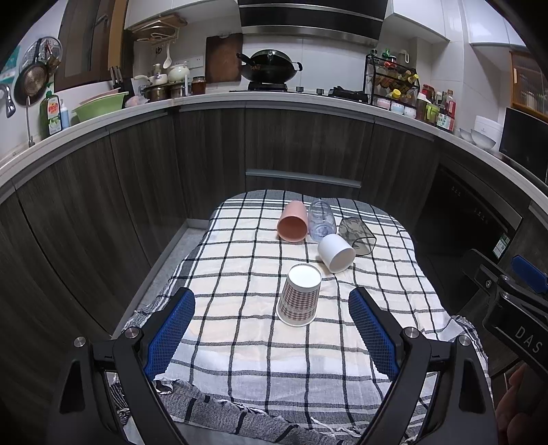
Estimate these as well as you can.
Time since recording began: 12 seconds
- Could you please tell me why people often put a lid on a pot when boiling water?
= A lid traps heat, so the water boils faster.
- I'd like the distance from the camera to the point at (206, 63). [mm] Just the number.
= 1094
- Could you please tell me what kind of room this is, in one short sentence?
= It is a kitchen.
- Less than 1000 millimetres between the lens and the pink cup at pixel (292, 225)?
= yes
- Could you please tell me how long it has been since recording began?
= 12 seconds
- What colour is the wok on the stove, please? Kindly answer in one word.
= Black
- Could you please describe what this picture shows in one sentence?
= Several cups and clear containers sit on a checked cloth in a kitchen, with black gripper jaws with blue pads in the foreground.
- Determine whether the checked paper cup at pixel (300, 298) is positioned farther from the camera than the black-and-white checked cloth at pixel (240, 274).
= no
